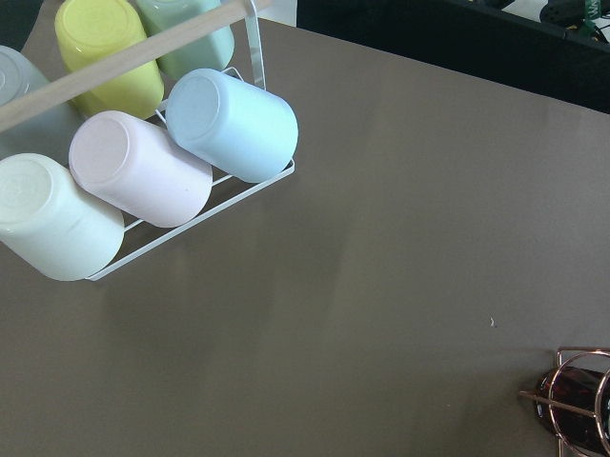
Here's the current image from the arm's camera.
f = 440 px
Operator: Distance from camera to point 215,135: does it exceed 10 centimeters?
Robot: yes
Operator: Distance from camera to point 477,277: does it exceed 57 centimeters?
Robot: no
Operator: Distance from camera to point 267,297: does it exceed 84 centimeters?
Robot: no
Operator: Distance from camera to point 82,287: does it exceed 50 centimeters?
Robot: no
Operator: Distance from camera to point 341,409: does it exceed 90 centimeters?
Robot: no
